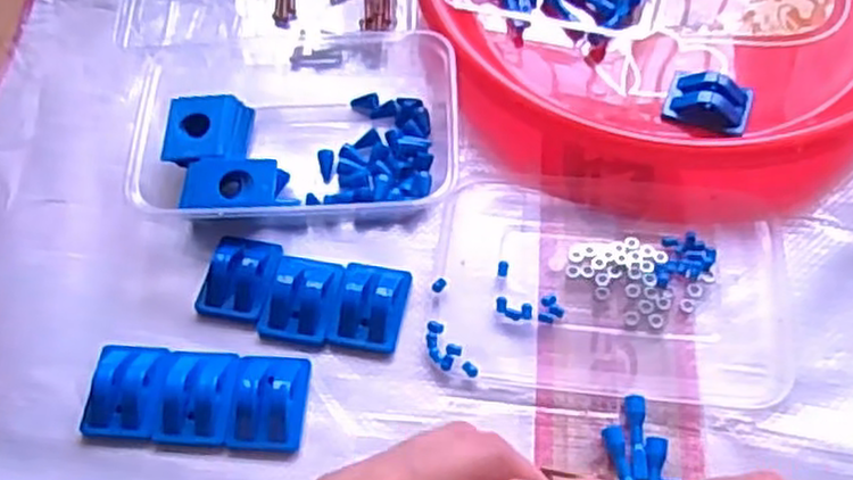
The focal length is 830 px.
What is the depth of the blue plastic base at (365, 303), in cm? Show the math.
Endpoints: (379, 266), (362, 350)
Physical size ≈ 4.2 cm
Size in the image = √((379 − 362)² + (350 − 266)²) = 86 px
Distance = focal length × physical size ÷ size in the image = 830 × 4.2 ÷ 86 = 40.5 cm
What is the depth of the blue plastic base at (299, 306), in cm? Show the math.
Endpoints: (308, 259), (289, 342)
Physical size ≈ 4.2 cm
Size in the image = √((308 − 289)² + (342 − 259)²) = 85 px
Distance = focal length × physical size ÷ size in the image = 830 × 4.2 ÷ 85 = 41.0 cm
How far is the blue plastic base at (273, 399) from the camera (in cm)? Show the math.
Endpoints: (268, 356), (268, 451)
Physical size ≈ 4.4 cm
Size in the image = 451 − 356 = 95 px
Distance = focal length × physical size ÷ size in the image = 830 × 4.4 ÷ 95 = 38.4 cm
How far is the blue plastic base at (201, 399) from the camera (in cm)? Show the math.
Endpoints: (202, 352), (186, 444)
Physical size ≈ 4.3 cm
Size in the image = √((202 − 186)² + (444 − 352)²) = 93 px
Distance = focal length × physical size ÷ size in the image = 830 × 4.3 ÷ 93 = 38.4 cm
